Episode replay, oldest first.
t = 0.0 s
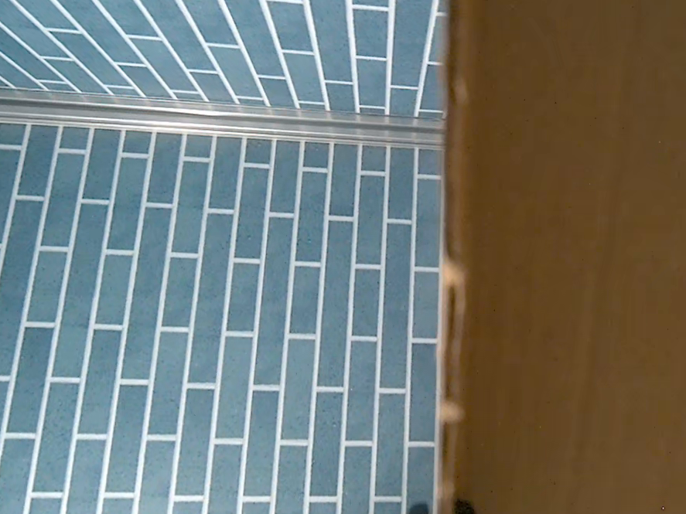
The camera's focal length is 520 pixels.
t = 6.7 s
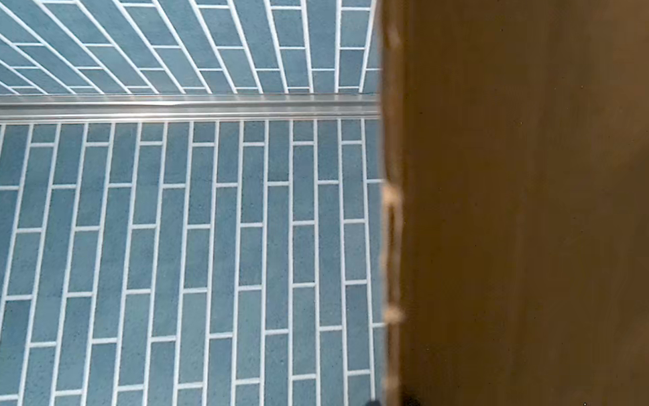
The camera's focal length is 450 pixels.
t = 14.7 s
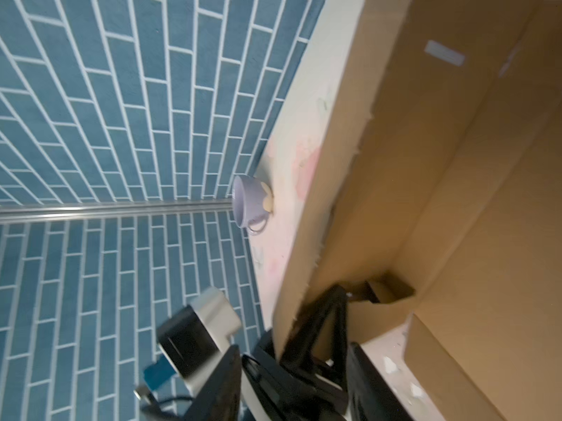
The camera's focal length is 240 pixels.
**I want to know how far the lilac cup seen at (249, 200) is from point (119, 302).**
18.7 inches

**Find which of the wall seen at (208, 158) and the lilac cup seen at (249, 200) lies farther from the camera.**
the wall

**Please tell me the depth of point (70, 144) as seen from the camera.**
20.9 inches

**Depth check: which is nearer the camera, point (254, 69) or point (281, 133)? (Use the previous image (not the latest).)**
point (254, 69)

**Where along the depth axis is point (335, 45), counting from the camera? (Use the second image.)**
24.3 inches

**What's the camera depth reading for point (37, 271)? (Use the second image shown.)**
29.9 inches

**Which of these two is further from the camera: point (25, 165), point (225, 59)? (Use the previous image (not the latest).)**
point (25, 165)

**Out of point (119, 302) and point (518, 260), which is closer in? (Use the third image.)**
point (518, 260)

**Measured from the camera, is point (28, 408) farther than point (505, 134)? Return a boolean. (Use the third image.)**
true

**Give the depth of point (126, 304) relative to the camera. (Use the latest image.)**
26.4 inches

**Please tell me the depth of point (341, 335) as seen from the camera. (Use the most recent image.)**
7.5 inches

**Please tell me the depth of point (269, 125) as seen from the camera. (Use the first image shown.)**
30.0 inches

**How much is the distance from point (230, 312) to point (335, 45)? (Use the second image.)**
16.2 inches

